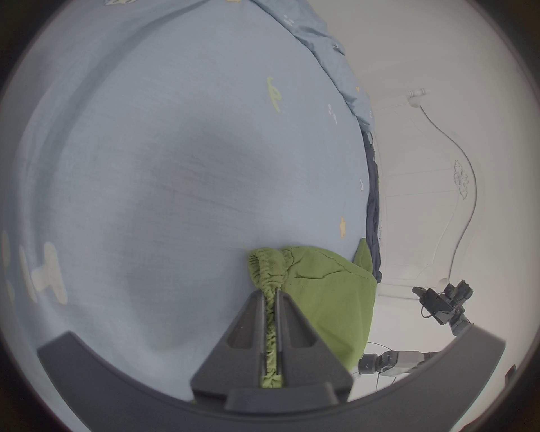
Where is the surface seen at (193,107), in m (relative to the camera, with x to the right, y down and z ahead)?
(-0.048, -0.069, 0.073)

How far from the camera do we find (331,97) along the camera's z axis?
0.29 m

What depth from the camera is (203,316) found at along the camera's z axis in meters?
0.07

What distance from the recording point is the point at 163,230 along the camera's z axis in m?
0.06

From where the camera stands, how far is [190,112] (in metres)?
0.07

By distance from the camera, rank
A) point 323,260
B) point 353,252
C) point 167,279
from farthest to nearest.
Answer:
point 353,252 → point 323,260 → point 167,279

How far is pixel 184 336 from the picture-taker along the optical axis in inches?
2.46

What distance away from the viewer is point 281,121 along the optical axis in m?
0.14

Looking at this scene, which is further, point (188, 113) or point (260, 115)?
point (260, 115)

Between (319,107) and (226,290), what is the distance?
0.30 meters

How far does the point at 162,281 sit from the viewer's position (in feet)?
0.20

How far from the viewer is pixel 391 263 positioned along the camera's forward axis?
2.219ft

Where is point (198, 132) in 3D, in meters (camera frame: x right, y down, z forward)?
(-0.043, -0.052, 0.077)

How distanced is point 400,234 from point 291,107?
0.93 metres

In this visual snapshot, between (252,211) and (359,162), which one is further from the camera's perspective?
(359,162)

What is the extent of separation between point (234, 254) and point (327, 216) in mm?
147

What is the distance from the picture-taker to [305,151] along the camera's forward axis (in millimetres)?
163

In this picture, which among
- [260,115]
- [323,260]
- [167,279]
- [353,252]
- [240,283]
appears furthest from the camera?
[353,252]

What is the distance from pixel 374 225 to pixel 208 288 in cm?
62.7

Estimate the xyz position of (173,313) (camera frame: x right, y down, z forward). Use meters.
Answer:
(-0.052, 0.053, 0.061)

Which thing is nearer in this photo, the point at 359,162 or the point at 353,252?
the point at 353,252

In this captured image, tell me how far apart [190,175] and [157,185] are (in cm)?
1.9
